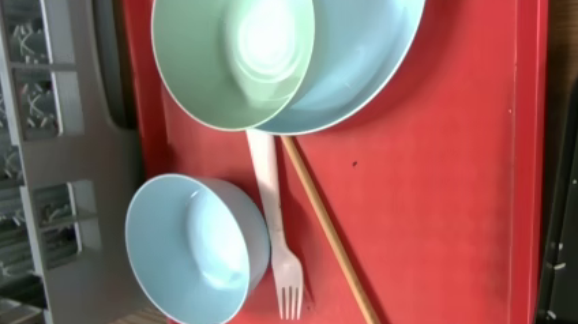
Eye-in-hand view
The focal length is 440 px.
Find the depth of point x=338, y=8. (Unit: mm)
About 284 millimetres.
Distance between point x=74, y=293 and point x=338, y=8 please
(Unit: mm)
About 289 millimetres.
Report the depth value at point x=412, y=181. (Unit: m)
I'd estimate 0.284 metres.
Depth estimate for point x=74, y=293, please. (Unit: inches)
Maybe 13.9 inches.
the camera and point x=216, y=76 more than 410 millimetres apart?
Nope.
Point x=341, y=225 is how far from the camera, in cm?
About 31.5 centimetres.
